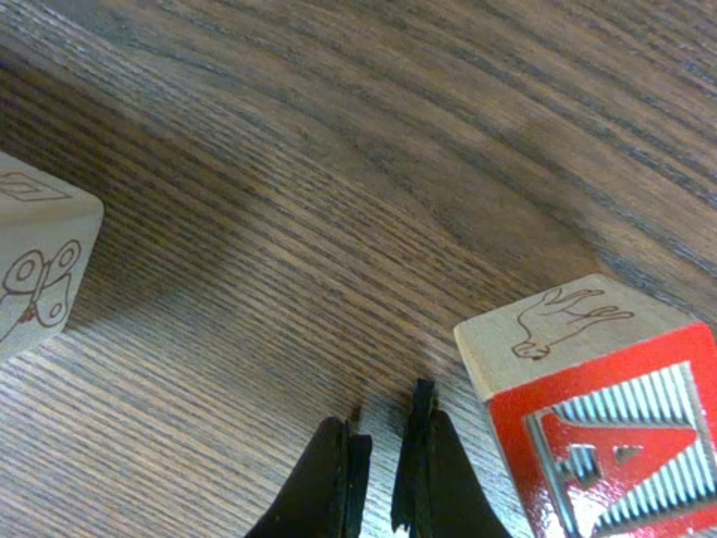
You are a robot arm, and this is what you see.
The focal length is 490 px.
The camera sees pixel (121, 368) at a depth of 3.9 in.
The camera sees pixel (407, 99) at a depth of 3.3 in.
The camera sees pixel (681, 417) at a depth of 2.5 in.
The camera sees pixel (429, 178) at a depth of 3.5 in.
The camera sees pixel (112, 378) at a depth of 3.9 in.
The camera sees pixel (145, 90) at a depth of 3.4 in.
